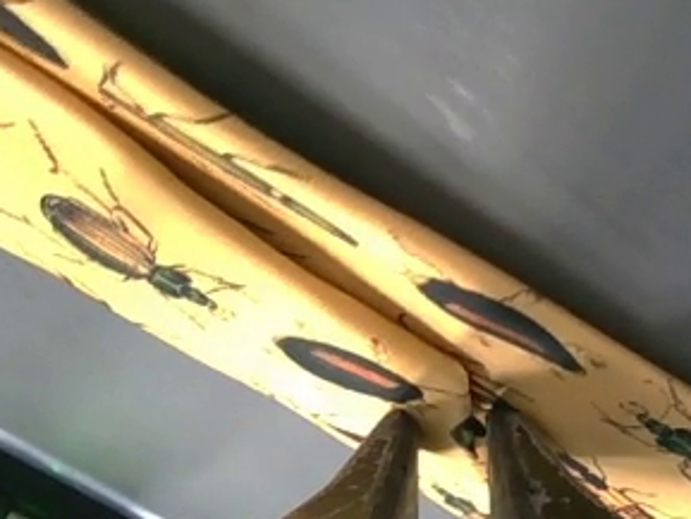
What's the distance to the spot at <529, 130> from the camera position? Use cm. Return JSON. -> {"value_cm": 9.6}
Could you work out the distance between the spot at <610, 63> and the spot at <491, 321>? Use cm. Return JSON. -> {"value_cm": 4.3}
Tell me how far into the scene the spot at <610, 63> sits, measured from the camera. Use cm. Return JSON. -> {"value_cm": 8.5}
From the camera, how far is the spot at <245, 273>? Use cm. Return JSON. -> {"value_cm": 12.6}
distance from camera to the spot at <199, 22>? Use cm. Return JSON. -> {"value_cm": 10.5}
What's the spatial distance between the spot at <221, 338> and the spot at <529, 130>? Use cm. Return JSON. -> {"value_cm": 6.5}
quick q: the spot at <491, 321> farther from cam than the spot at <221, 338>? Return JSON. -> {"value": false}
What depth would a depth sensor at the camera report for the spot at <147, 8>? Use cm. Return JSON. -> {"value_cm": 10.8}
